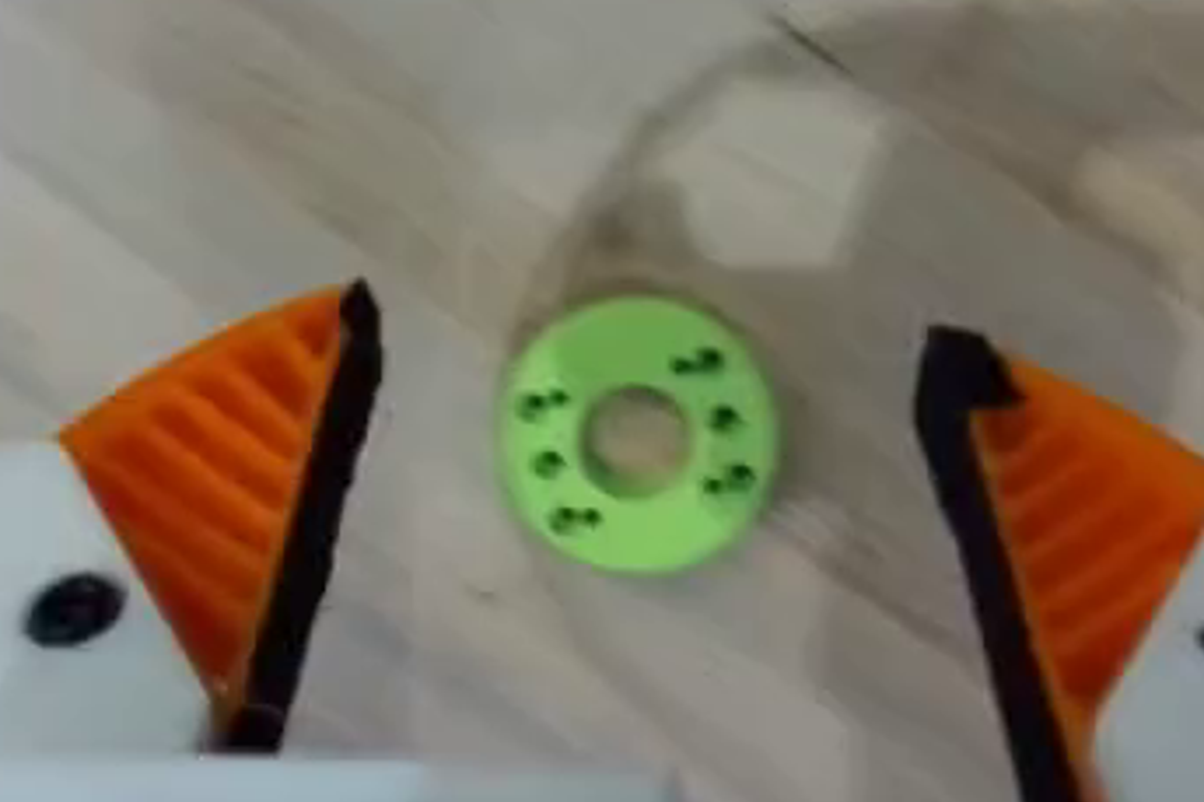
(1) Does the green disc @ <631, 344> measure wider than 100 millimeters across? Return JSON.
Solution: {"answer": false}
